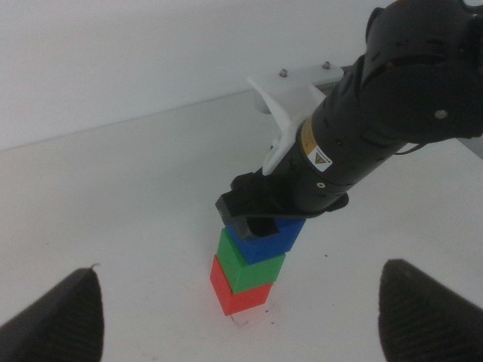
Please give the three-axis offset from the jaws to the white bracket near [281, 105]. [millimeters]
36 to the right / 7 up / 224 forward

